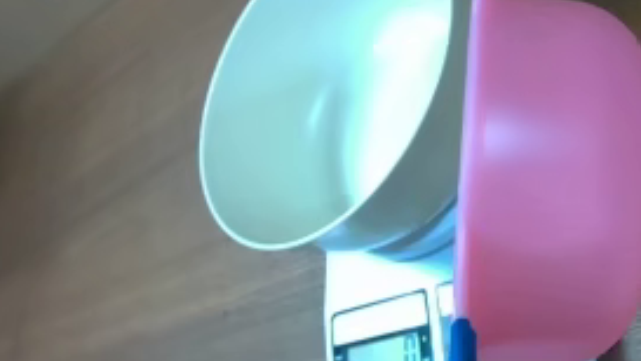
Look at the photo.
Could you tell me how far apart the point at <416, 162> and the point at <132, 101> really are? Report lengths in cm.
49.4 cm
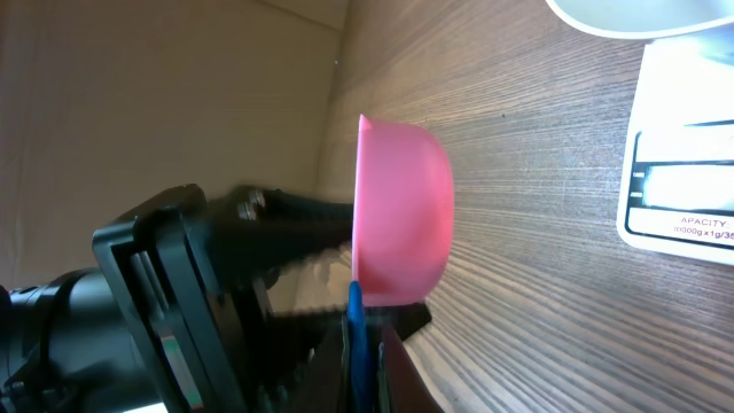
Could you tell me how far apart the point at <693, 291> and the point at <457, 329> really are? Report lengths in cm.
18.7 cm
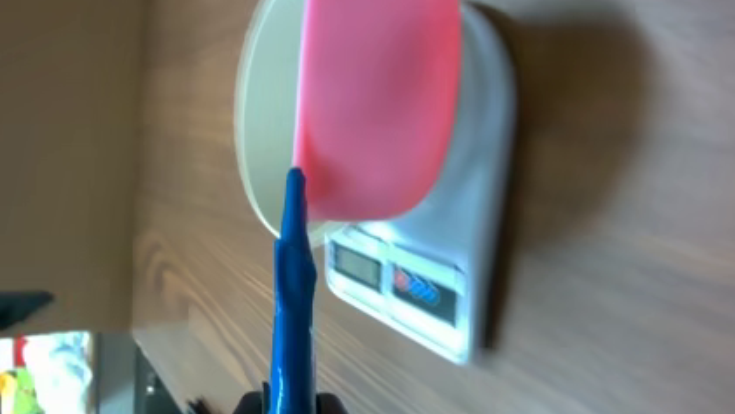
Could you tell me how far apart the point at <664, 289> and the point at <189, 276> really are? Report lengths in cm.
64.5 cm
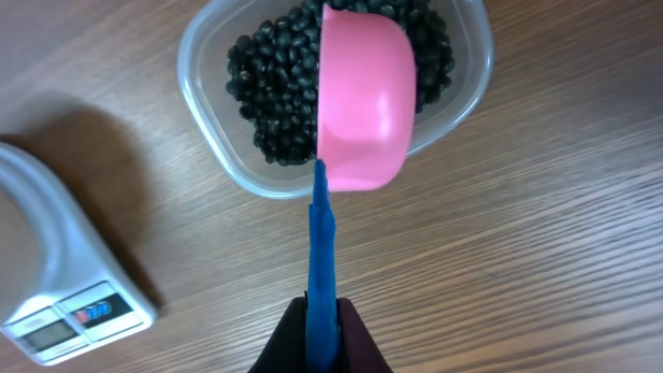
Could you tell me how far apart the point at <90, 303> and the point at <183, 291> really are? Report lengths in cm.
8.4 cm
